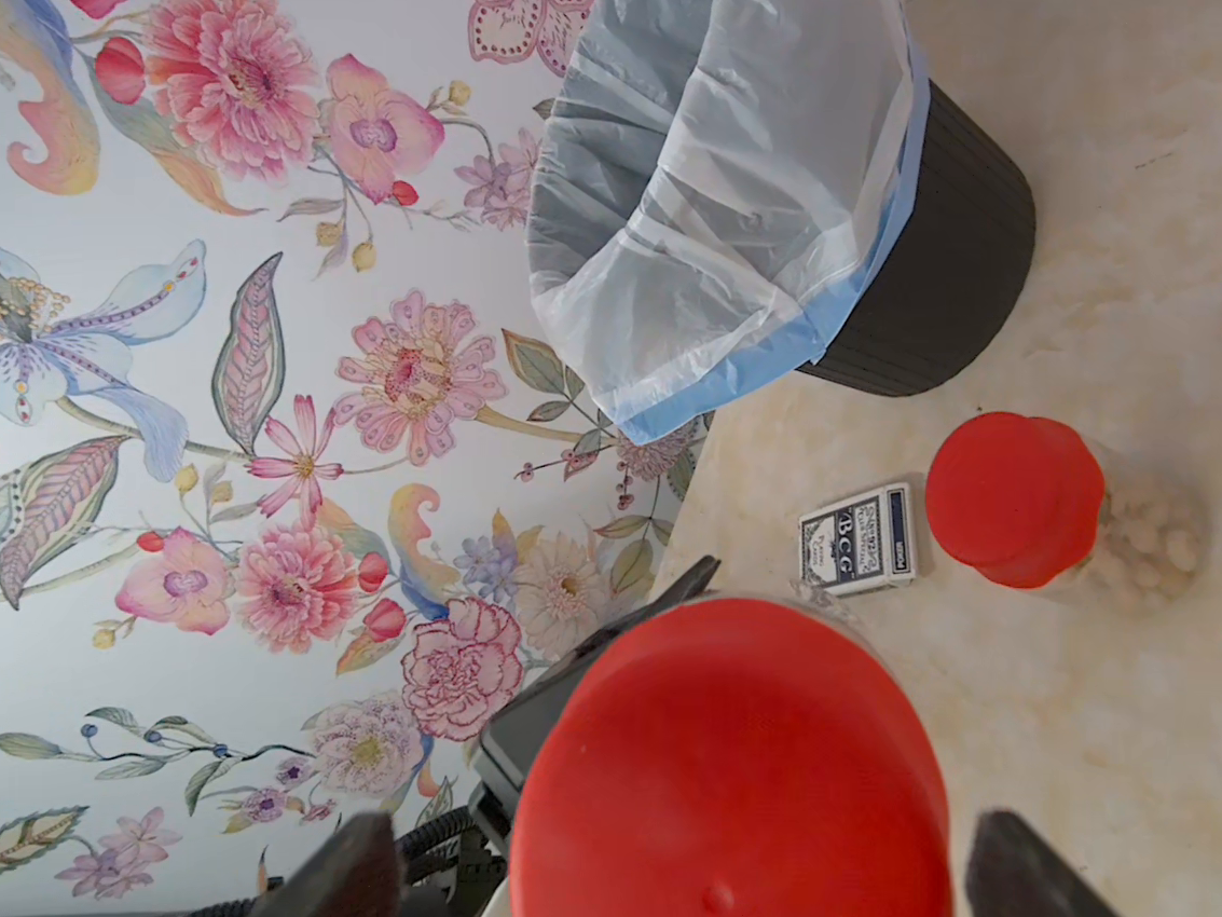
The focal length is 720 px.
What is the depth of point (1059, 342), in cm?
44.4
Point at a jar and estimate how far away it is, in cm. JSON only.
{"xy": [1067, 523], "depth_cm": 29.2}
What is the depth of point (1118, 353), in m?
0.412
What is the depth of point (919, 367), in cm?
49.1
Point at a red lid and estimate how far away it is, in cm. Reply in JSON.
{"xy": [729, 843], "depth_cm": 9.6}
